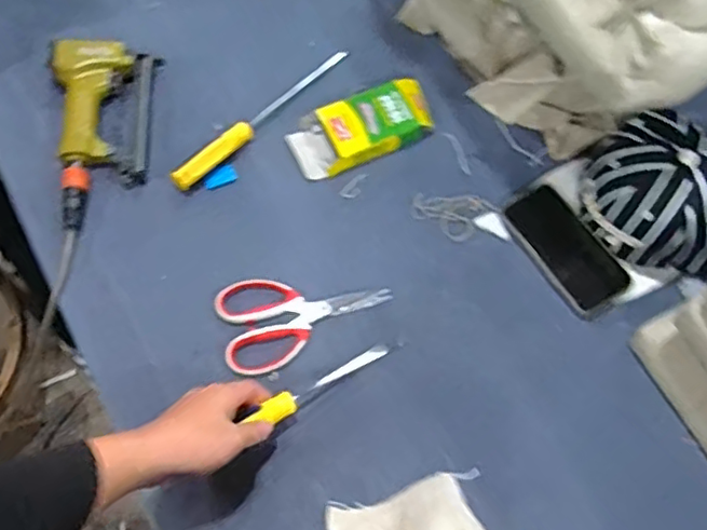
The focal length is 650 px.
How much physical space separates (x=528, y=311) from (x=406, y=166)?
0.231m

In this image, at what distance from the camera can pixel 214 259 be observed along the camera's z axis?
753 mm

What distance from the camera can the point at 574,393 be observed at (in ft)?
2.290

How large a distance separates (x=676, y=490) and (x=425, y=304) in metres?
0.314

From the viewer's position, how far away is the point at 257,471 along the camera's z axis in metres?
0.668

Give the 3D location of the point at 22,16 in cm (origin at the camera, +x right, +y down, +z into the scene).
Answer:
(-46.1, -34.6, 89.2)

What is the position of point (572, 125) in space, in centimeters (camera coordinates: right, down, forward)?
(26.6, -16.9, 78.9)

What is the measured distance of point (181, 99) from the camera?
83.7cm

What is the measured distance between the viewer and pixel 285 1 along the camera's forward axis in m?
0.917

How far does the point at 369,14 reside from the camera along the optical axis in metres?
0.880

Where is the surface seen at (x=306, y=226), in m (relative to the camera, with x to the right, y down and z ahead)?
(-0.057, -0.046, 0.770)

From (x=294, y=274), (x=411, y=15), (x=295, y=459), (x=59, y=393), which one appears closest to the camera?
(x=295, y=459)

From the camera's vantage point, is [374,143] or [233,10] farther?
[233,10]

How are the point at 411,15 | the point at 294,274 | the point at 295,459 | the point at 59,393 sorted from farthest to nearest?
the point at 59,393 → the point at 411,15 → the point at 294,274 → the point at 295,459

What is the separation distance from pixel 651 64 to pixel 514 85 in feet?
0.764

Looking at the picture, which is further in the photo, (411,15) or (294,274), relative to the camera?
(411,15)

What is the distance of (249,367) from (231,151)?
272mm

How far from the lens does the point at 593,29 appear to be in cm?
54.2

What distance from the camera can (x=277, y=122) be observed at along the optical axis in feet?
2.700

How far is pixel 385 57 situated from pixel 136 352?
1.613 feet

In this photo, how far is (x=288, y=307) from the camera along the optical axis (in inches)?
28.70

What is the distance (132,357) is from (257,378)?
0.463ft

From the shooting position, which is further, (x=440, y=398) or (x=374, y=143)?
(x=374, y=143)
